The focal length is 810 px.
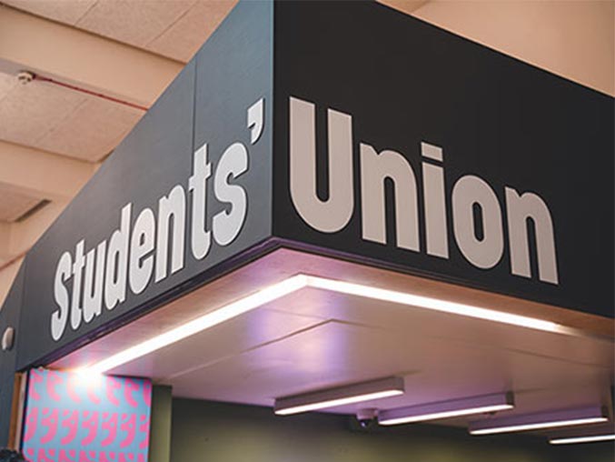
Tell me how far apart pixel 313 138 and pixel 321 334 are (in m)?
1.19

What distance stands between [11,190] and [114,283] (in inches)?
203

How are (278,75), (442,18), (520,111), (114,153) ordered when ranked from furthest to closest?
(442,18)
(114,153)
(520,111)
(278,75)

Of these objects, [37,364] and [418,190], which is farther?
[37,364]

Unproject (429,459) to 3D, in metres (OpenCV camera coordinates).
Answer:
(0.95, 1.79, 6.34)

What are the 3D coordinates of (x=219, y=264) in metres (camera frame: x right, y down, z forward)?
(-0.26, 0.10, 2.39)

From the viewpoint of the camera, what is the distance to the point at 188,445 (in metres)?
5.27

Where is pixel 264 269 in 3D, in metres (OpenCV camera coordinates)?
(-0.13, 0.11, 2.38)

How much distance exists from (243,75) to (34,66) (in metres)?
3.94

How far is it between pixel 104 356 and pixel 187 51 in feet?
10.2

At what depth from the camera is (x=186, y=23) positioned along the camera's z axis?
582cm

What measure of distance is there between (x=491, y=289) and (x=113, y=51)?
443cm

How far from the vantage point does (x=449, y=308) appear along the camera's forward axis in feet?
9.21

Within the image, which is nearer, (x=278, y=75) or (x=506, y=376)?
(x=278, y=75)

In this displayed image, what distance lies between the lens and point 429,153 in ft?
8.35

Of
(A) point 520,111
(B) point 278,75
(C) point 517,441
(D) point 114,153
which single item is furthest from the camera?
(C) point 517,441

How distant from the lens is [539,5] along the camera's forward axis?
456 centimetres

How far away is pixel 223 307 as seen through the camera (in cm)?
285

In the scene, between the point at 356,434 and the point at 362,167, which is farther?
the point at 356,434

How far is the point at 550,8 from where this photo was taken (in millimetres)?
4496

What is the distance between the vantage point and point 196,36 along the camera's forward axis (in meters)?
5.99

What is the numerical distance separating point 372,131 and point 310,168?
0.29 metres

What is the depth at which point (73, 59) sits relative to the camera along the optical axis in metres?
5.97
